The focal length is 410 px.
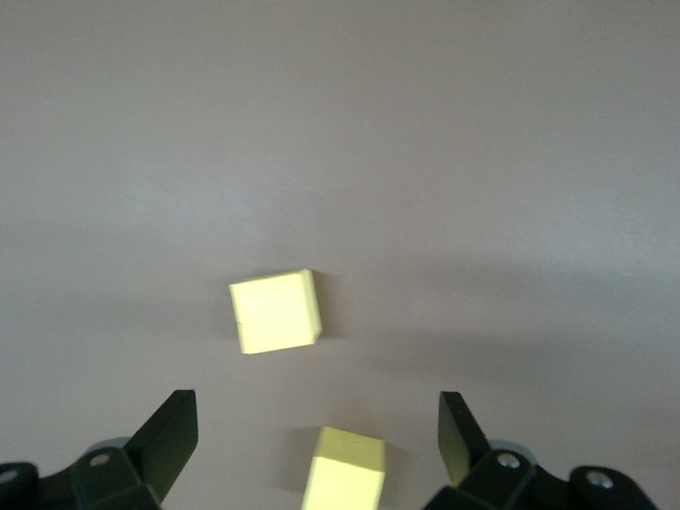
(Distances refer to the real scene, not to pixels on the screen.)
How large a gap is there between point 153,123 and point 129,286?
0.551ft

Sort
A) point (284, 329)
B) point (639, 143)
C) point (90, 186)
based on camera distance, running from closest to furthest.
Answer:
point (284, 329) → point (639, 143) → point (90, 186)

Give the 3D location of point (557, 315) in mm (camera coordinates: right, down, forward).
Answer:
(209, 54, 400)

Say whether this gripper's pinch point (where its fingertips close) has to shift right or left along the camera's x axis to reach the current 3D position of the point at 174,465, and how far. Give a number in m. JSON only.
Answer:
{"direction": "left", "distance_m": 0.044}

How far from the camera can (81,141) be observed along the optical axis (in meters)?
0.418

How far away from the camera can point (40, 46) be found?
416 millimetres

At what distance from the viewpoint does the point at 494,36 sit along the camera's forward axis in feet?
1.284

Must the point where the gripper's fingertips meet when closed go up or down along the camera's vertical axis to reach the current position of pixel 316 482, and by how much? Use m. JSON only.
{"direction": "down", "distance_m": 0.135}

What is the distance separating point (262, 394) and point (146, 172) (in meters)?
0.256

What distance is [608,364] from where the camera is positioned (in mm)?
400

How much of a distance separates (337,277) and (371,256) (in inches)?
1.57

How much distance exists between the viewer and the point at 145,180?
1.367 ft

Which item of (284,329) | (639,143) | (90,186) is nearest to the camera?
(284,329)

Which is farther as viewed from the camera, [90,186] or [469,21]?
[90,186]

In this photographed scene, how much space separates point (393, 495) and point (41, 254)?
1.451 feet

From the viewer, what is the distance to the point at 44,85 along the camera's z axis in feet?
1.370

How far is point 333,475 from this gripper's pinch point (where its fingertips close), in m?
0.234

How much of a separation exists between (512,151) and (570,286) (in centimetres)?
14.2

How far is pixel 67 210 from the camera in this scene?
423 mm

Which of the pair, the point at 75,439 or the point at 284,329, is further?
the point at 75,439

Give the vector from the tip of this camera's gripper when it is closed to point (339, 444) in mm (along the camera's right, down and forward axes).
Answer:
(7, 114, 226)

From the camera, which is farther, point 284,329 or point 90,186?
point 90,186

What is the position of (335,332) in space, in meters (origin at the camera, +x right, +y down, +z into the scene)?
(-0.008, 0.073, 0.414)

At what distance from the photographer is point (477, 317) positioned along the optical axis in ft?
1.328

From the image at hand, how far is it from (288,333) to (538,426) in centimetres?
26.7

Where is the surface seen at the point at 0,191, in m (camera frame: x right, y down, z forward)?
(-0.358, -0.071, 0.426)

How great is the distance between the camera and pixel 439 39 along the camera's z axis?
39.4cm
